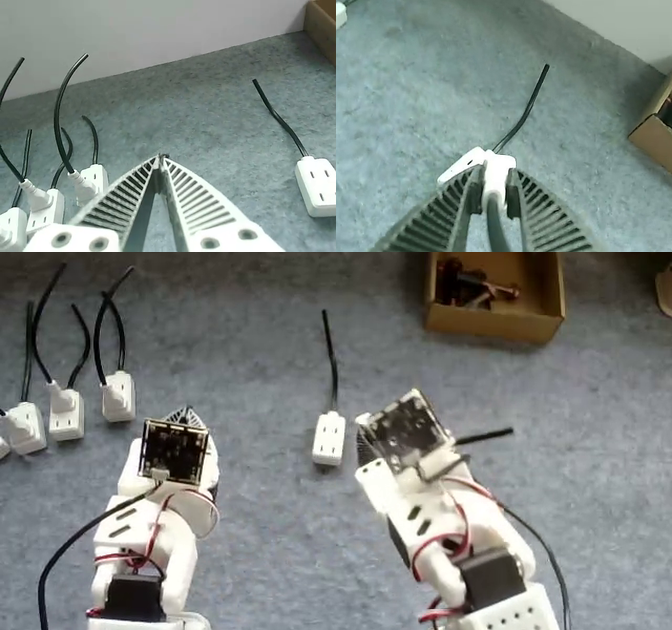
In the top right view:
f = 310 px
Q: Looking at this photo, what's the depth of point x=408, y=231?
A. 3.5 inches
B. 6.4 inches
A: A. 3.5 inches
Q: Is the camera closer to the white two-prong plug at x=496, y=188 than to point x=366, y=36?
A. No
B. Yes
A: B. Yes
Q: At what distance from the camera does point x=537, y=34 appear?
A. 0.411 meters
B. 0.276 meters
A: A. 0.411 meters
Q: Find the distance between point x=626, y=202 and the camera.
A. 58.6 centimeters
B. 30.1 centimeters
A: B. 30.1 centimeters
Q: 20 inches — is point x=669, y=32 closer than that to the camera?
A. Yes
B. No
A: A. Yes
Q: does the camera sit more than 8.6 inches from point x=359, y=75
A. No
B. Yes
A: B. Yes
